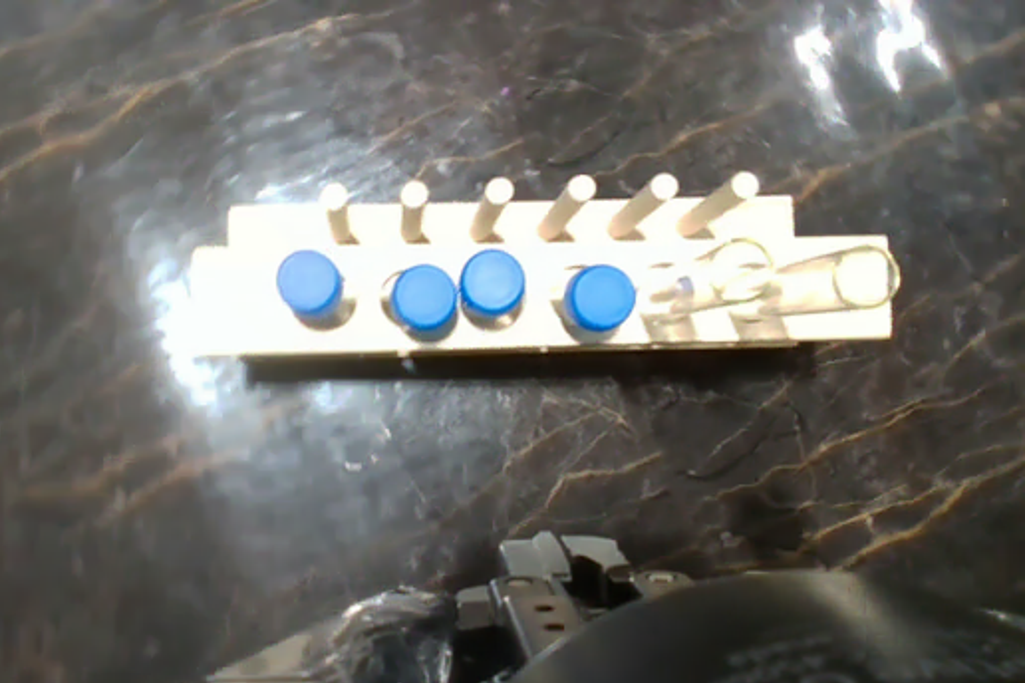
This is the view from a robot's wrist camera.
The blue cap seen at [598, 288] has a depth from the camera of 28 cm.
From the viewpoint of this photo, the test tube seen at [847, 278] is 22 cm away.
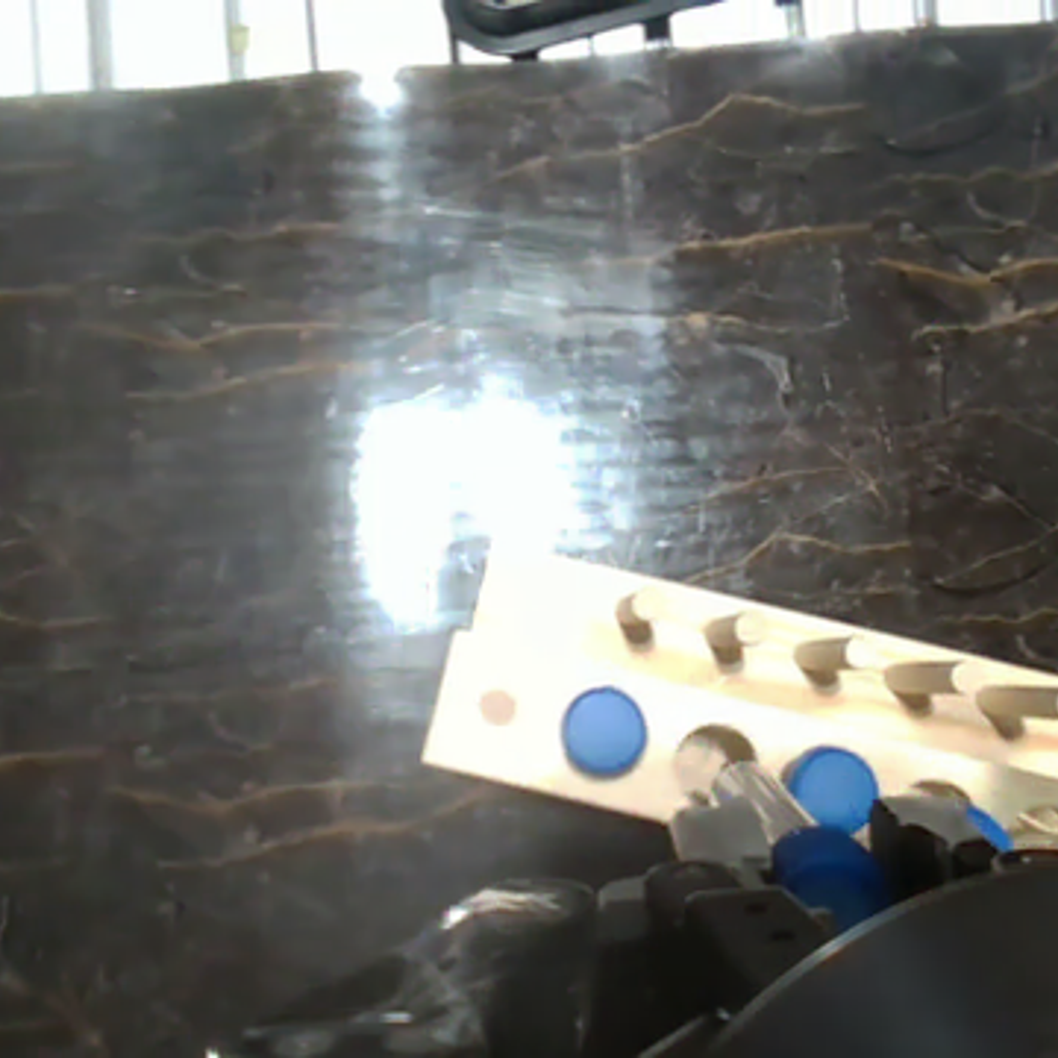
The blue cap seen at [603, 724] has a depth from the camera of 31 cm.
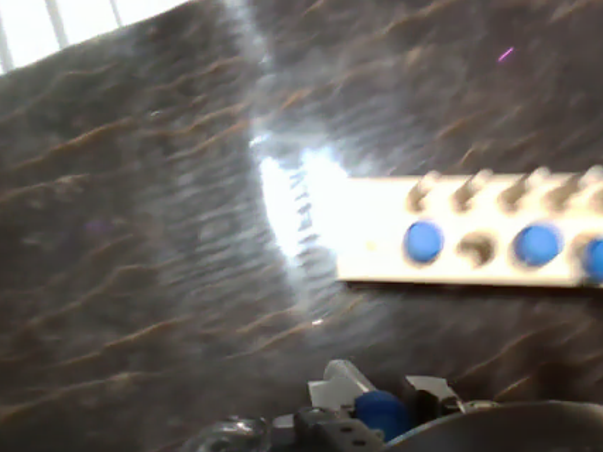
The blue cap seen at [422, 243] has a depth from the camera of 33 cm.
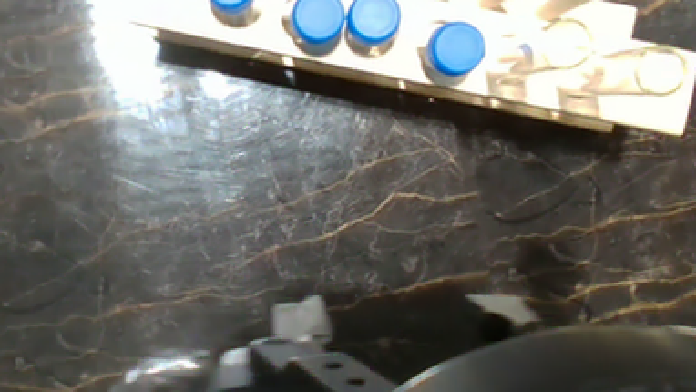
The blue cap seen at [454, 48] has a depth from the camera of 31 cm.
